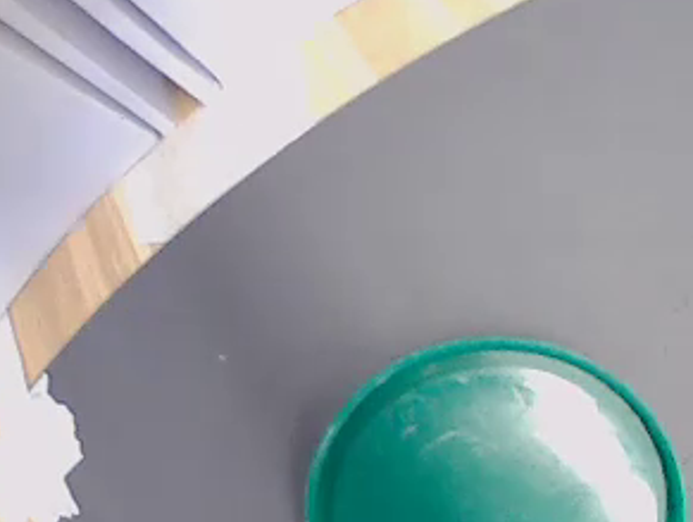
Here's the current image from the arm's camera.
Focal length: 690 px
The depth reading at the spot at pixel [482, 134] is 15 centimeters.
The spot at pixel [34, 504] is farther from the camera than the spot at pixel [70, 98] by 4 centimeters.
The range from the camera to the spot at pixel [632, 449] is 13 centimeters.
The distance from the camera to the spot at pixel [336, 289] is 16 centimeters.
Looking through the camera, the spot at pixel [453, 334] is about 15 centimeters away.
